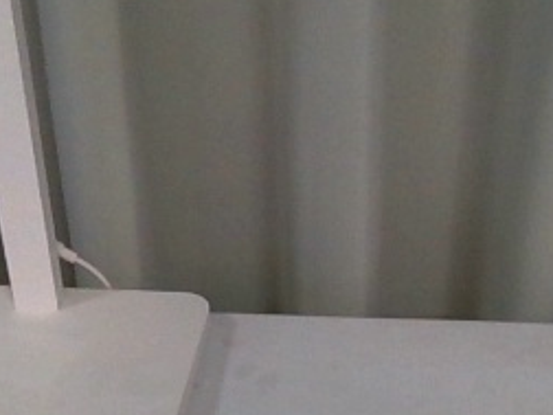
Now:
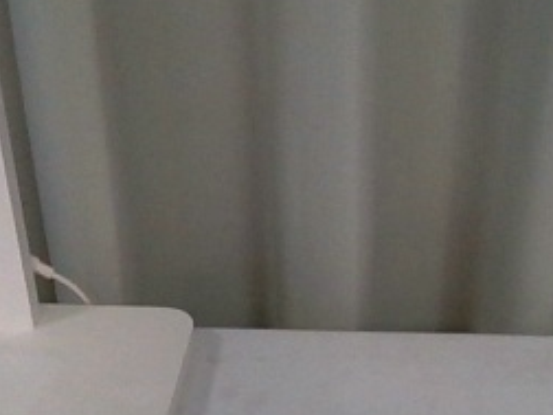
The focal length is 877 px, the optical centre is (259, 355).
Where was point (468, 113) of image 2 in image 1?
[474, 108]
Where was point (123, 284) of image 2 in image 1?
[142, 269]
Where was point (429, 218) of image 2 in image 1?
[436, 210]
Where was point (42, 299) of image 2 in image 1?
[66, 283]
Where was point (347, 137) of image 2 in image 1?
[359, 130]
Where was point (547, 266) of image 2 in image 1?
[549, 257]
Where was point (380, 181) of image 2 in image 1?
[390, 173]
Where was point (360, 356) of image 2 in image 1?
[369, 340]
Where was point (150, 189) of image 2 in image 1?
[169, 180]
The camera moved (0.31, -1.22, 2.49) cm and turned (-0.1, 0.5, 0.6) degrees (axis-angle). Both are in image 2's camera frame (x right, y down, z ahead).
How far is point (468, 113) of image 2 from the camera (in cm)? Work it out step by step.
Match in image 1: (474, 108)
Lens distortion: small
Without the rotation = (474, 108) rotated by (0.1, -0.5, -0.6) degrees = (463, 105)
Parallax in y = 105 - 113 = -8 px, too small to triangulate
Depth: about 52.5 cm
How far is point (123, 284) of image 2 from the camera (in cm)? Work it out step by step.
Match in image 1: (142, 269)
Lens distortion: small
Without the rotation = (142, 269) rotated by (0.1, -0.5, -0.6) degrees = (133, 269)
Parallax in y = 269 - 284 = -15 px
Pixels from centre = 269 - 355 = -86 px
Depth = (focal length * move down - pixels from centre * move ahead) / parallax = (877 * (-1.22) - (-86) * 2.49) / (-15) = (-1069.94 - (-214.14)) / (-15) = -855.8 / (-15) = 57.1 cm
